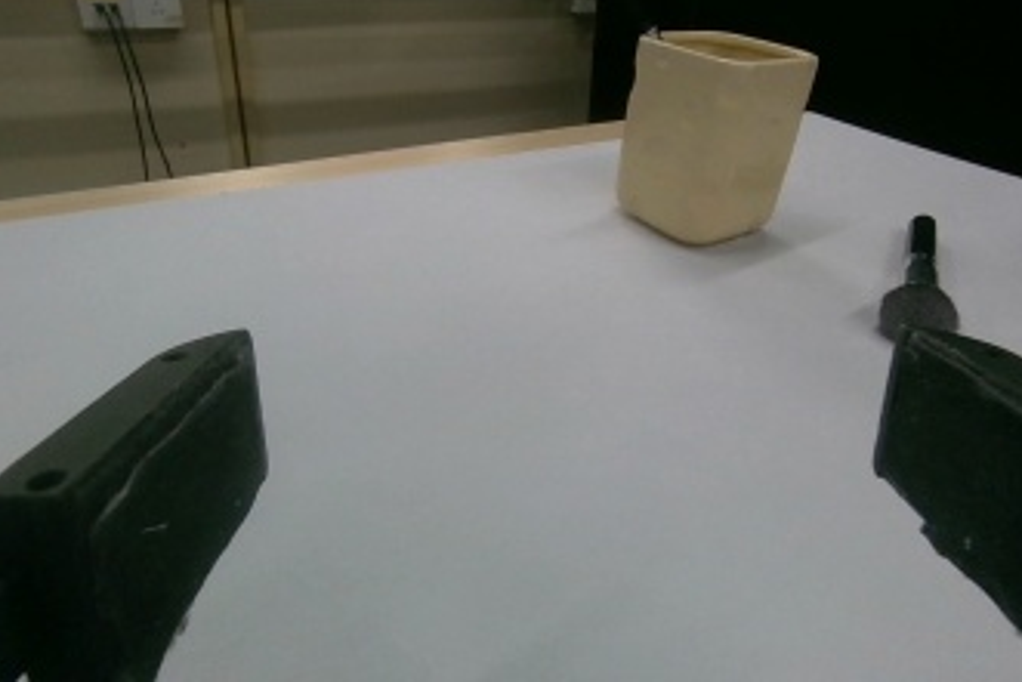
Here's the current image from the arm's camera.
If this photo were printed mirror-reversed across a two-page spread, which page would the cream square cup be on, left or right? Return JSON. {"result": "left"}
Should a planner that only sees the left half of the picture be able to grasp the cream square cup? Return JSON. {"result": "no"}
